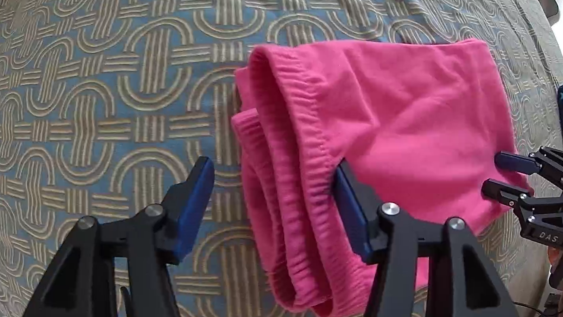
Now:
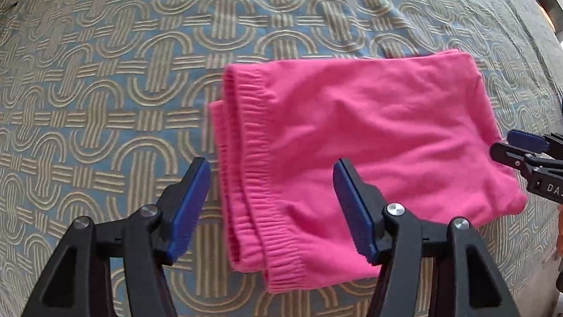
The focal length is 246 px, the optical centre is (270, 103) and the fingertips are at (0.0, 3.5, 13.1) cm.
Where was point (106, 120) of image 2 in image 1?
[97, 130]
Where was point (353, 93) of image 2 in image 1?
[390, 82]
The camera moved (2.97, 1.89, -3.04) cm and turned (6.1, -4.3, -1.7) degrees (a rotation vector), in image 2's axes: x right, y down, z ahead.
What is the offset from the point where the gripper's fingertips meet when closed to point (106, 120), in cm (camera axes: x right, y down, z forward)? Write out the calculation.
Match in image 1: (97, 130)
Lens distortion: noticeable, but triangulation still works here
Corrected for the turn = (97, 130) rotated by (-6.1, 4.3, 1.7) degrees = (120, 150)
Shift in y = 150 - 120 = 30 px
Pixels from centre = 150 - 103 = 47 px
Depth = (focal length * move down - pixels from centre * move ahead) / shift = (246 * 1.89 - 47 * (-3.04)) / 30 = (464.94 - (-142.88)) / 30 = 607.82 / 30 = 20.3 cm
Right of the camera: about -16.2 cm
Down from the camera: about 1.7 cm
Offset = (right, down, depth) - fingertips = (-16.2, 1.7, 20.3) - (0.0, 3.5, 13.1) = (-16.2, -1.8, 7.2) cm
Between the fingers? no
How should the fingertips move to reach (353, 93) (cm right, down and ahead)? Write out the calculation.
Match in image 1: (390, 82)
Lens distortion: too large to triangulate
Depth: about 18.7 cm
Right of the camera: about 6.5 cm
Down from the camera: about -0.8 cm
Offset = (right, down, depth) - fingertips = (6.5, -0.8, 18.7) - (0.0, 3.5, 13.1) = (6.5, -4.3, 5.6) cm
Between the fingers? no
